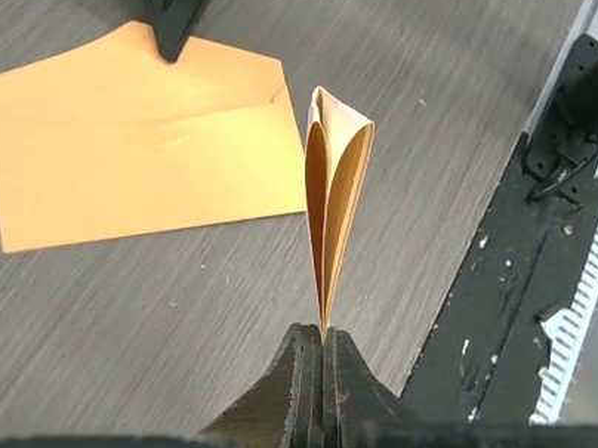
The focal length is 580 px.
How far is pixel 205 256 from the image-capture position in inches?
16.47

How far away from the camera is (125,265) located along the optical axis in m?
0.401

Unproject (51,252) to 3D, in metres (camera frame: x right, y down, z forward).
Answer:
(-0.163, 0.019, 0.391)

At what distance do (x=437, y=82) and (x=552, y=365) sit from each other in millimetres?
272

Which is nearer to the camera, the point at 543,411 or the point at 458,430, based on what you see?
the point at 458,430

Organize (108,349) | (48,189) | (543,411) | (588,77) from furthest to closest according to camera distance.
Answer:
(588,77), (543,411), (48,189), (108,349)

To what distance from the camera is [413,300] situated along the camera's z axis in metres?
0.451

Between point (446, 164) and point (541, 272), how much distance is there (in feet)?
0.409

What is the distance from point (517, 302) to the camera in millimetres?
474

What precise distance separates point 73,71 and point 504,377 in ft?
1.316

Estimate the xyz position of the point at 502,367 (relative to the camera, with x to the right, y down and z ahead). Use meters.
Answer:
(0.162, 0.114, 0.447)

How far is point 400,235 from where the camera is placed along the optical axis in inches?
18.43

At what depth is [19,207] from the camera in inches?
15.60

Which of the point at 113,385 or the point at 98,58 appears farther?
the point at 98,58

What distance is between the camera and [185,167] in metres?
0.438

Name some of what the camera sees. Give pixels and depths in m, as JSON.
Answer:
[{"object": "folded sheet", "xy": [336, 191], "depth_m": 0.124}]

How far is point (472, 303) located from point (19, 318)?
331 mm

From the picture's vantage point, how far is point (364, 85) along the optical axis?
51.2cm
